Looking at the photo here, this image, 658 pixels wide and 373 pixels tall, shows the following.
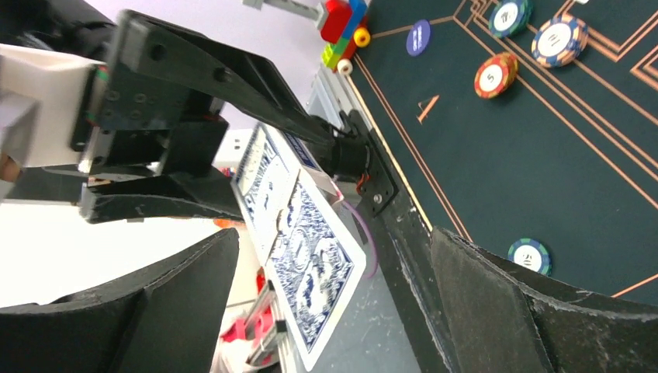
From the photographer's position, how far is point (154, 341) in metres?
0.081

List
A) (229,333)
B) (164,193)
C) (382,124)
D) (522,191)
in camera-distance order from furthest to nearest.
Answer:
(229,333)
(382,124)
(522,191)
(164,193)

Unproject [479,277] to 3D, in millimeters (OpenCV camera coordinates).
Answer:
(42, 25, 96)

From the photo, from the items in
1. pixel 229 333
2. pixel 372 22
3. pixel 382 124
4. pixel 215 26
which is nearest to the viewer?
pixel 382 124

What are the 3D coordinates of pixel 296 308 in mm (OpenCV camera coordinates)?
(-18, 54, 156)

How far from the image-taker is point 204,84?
6.93 inches

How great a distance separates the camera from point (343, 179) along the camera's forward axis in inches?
21.70

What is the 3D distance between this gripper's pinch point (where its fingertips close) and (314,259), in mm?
8

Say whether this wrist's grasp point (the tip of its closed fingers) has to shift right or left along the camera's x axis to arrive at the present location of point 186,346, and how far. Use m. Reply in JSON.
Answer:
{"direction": "left", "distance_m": 0.042}

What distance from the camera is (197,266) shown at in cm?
10.5

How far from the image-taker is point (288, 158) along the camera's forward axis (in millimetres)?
177

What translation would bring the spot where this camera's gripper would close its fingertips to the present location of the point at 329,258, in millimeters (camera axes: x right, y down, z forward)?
(0, 2, -8)

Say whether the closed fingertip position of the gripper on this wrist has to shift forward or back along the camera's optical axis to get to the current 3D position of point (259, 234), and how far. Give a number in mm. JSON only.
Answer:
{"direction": "forward", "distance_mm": 48}

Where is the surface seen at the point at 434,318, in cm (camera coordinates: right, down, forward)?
(12.4, 15.9, 41.7)

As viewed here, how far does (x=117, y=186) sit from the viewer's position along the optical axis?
7.60 inches

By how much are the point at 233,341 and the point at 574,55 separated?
105.0 cm

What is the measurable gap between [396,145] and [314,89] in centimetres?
33.1

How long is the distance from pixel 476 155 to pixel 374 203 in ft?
0.626

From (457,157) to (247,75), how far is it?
0.281 m

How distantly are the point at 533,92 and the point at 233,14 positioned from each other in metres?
0.529

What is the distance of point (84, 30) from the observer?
20.1 centimetres

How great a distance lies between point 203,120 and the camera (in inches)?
8.95

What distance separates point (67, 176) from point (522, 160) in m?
1.208

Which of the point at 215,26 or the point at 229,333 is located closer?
the point at 215,26

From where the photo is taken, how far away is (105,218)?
0.623 ft

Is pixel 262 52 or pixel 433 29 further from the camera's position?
pixel 262 52

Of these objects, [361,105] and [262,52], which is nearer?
[361,105]
